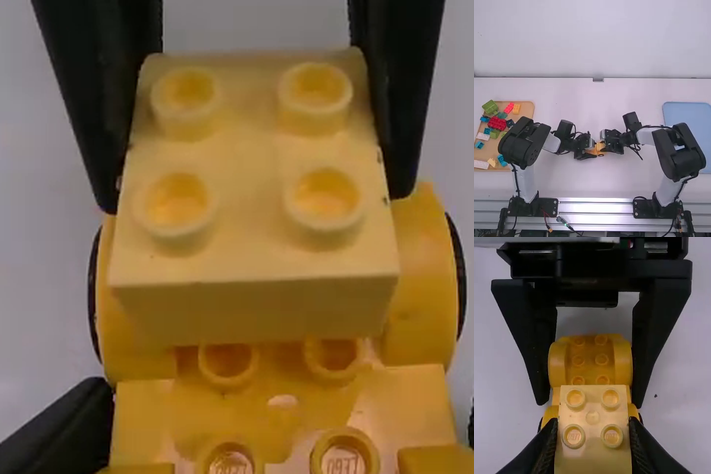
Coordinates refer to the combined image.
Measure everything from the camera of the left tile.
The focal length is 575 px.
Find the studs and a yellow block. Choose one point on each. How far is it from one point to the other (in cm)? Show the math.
Studs: at (226, 364), depth ≈ 8.3 cm
Yellow block: at (258, 268), depth ≈ 6.3 cm
Difference across the image ≈ 1.8 cm
Depth difference = 8.3 - 6.3 = 2.0 cm
Total distance = √(difference across the image² + depth difference²) = √(1.8² + 2.0²) = 2.7 cm
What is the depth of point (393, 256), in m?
0.064
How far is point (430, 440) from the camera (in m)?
0.081
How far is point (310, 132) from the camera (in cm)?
7.2
